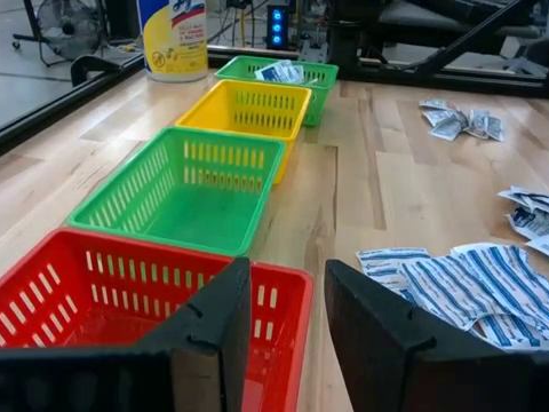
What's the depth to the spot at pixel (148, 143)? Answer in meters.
0.328 m
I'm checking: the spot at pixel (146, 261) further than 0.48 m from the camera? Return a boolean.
false
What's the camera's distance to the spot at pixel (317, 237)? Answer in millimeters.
348 mm
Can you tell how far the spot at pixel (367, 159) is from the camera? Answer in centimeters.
46.9 cm
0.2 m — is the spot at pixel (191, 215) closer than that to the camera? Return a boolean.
false
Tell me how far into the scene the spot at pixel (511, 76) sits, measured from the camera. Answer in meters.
0.707 m
